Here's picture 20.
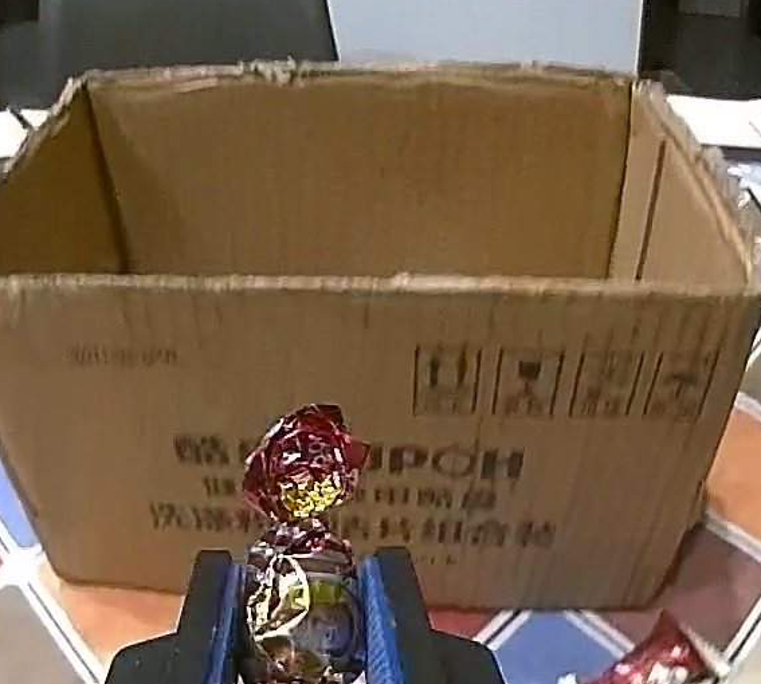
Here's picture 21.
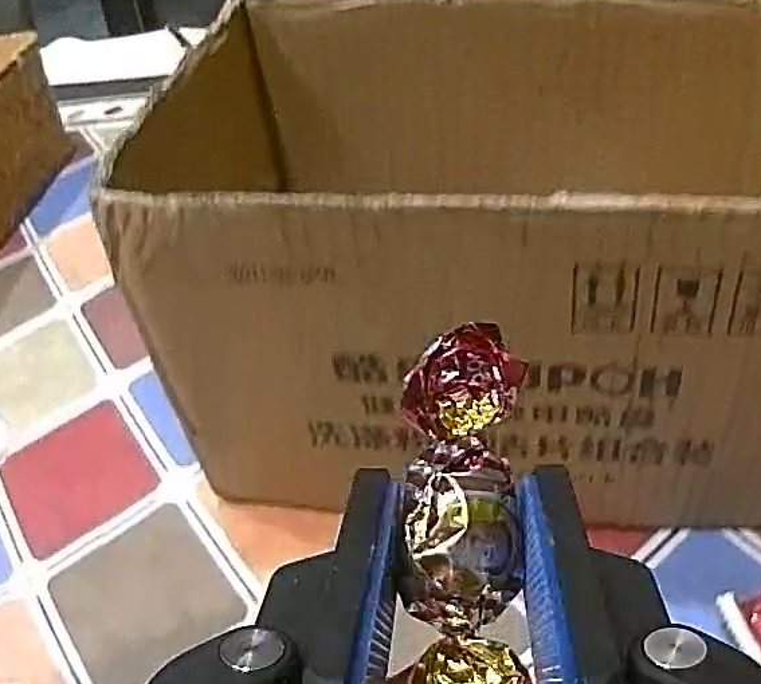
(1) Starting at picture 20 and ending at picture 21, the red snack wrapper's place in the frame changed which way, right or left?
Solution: right
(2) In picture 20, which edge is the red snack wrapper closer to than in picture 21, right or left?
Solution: left
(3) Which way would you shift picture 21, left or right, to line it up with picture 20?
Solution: left
